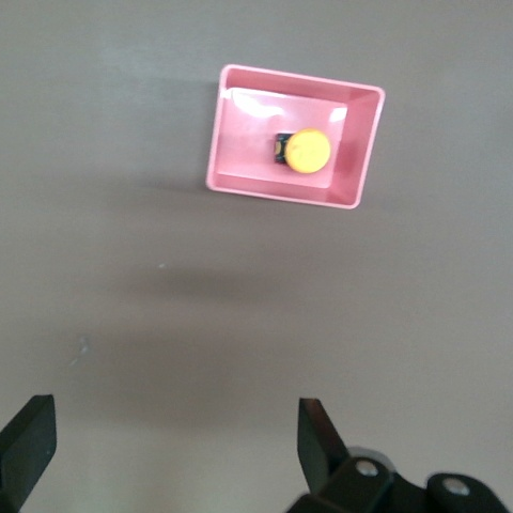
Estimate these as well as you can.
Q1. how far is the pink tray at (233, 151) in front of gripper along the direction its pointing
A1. 11.6 in

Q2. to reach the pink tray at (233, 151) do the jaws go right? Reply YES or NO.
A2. YES

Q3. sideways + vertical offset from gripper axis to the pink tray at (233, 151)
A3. right 1.6 in, up 5.5 in

